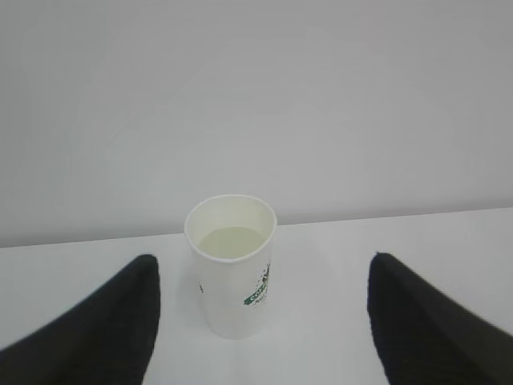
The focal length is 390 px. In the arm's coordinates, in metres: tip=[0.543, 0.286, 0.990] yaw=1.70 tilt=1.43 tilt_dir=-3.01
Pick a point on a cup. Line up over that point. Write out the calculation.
Cup: pixel (230, 228)
Going straight down, the gripper lands: below the picture
Error right in the picture ≈ -0.027 m
Error up in the picture ≈ 0.228 m
Picture right, in the arm's axes = (cos(yaw), sin(yaw)) = (cos(1.70), sin(1.70)) = (-0.129, 0.992)
Picture up, in the arm's axes = (-sin(yaw), cos(yaw)) = (-0.992, -0.129)
Move = error right × picture right + error up × picture up = -0.027 × (-0.129, 0.992) + 0.228 × (-0.992, -0.129) = (-0.223, -0.056) m
Target = tip + move = (0.543, 0.286) + (-0.223, -0.056) = (0.320, 0.230) m
Length of the move = √((-0.223)² + (-0.056)²) = 0.230 m
Lined up to begin with (within 0.02 m)? 0.230 ≥ 0.02, so no
